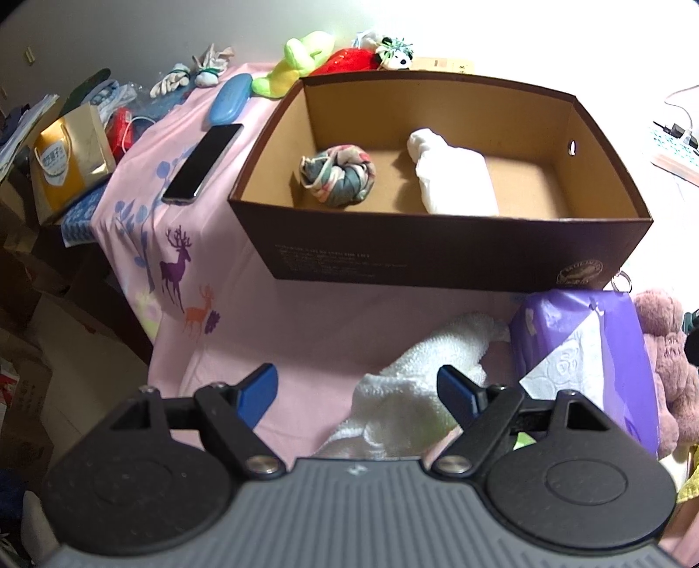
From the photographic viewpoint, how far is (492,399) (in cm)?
10.2

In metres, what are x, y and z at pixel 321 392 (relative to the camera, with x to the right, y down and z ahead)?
(-0.031, 0.080, 0.247)

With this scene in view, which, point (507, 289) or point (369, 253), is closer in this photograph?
point (369, 253)

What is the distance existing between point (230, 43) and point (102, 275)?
851 millimetres

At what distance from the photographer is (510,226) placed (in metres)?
0.181

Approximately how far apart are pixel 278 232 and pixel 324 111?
0.671ft

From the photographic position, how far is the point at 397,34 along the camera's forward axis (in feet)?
1.494

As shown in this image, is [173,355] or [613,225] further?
[173,355]

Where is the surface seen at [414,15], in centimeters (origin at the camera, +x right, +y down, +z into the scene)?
(10.1, -52.6, 45.0)

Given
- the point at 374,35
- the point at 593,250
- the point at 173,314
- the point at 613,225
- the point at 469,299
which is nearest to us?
the point at 613,225

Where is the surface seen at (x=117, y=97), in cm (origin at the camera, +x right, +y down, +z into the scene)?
(-60.0, -47.6, 52.2)

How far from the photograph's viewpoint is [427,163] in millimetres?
304

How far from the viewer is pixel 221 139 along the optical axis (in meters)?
0.447

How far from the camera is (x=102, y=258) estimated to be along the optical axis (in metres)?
0.866

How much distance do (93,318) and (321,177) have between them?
3.581 ft

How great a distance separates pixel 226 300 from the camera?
0.303m

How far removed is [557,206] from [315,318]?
0.293 m

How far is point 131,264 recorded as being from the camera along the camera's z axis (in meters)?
0.436

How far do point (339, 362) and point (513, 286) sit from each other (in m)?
0.158

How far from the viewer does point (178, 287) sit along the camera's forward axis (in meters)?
0.393

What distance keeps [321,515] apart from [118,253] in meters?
0.569

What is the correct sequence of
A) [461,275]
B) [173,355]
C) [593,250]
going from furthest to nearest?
[173,355], [461,275], [593,250]

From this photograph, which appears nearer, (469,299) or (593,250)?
(593,250)
